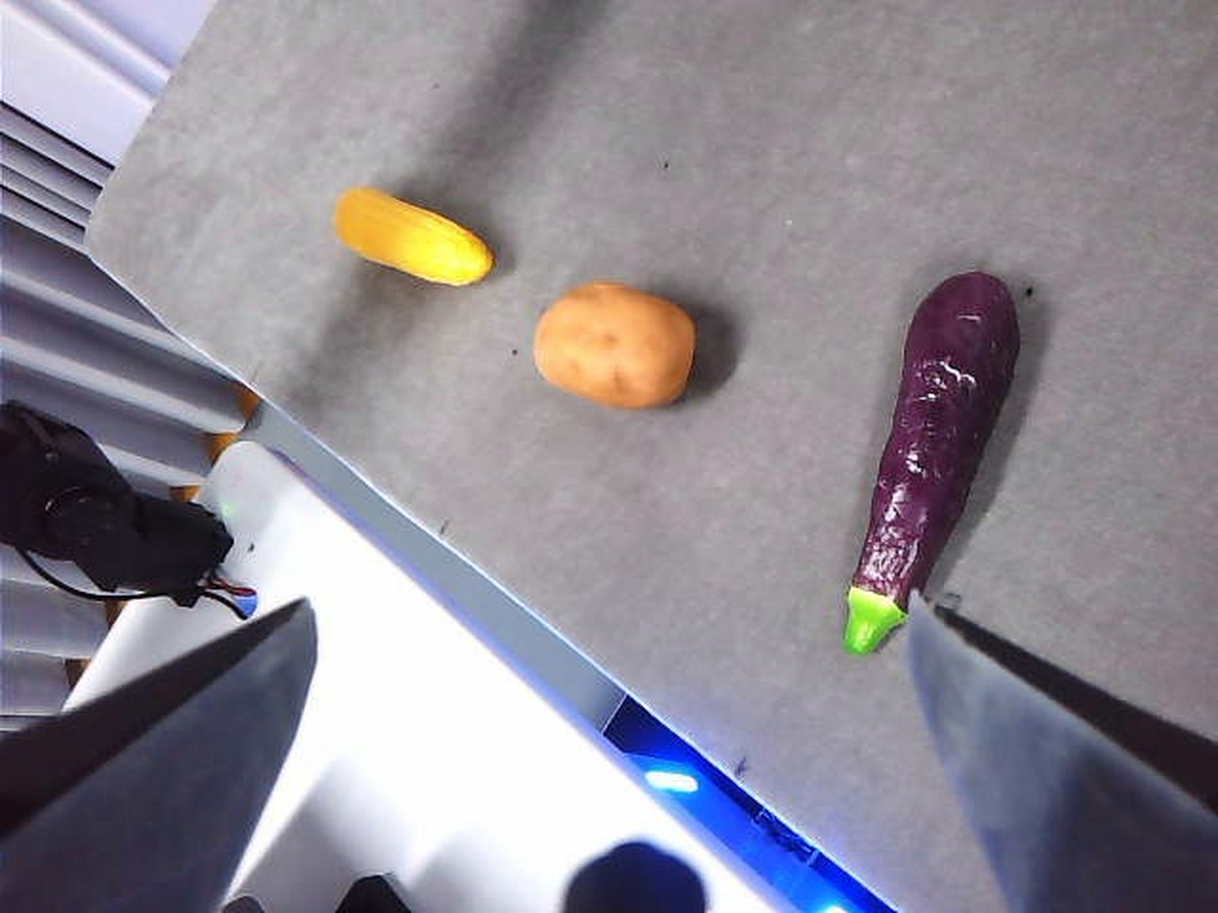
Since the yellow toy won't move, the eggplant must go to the left in the image to meet it.
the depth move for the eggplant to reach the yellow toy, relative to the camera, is farther
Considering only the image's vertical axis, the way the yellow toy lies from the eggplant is up.
